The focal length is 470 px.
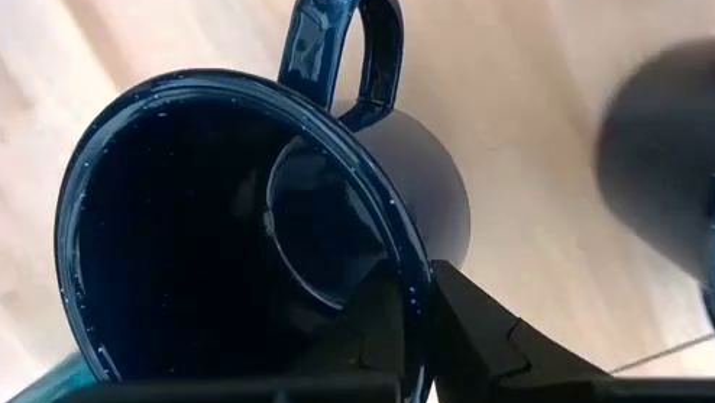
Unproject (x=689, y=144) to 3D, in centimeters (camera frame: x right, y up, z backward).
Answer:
(9.8, 1.7, -13.2)

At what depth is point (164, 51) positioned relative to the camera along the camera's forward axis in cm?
24.3

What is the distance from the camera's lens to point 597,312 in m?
0.220

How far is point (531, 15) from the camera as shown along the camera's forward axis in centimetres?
18.6

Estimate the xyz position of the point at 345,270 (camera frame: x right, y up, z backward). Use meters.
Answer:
(-0.004, -0.022, -0.151)

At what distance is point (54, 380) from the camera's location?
0.836ft

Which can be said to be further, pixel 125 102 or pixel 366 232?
pixel 366 232

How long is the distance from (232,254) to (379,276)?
73 mm

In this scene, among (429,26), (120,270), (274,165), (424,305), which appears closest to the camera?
(424,305)

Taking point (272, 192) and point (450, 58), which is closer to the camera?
point (272, 192)

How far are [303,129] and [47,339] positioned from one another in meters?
0.297

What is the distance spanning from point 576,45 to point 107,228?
182 mm

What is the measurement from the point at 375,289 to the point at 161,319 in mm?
77

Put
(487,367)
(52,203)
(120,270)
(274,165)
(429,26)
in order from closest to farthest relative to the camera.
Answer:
(487,367) < (120,270) < (274,165) < (429,26) < (52,203)

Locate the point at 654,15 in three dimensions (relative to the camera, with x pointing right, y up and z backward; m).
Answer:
(0.120, 0.075, -0.181)

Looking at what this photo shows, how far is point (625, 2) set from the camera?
0.181 m

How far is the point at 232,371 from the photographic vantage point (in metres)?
0.134

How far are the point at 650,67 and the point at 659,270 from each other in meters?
0.094

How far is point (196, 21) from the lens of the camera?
0.237 metres

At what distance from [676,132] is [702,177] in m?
0.029

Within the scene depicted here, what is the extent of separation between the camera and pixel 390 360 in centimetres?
6.2

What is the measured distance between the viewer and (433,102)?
198 millimetres

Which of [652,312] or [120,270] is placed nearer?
[120,270]
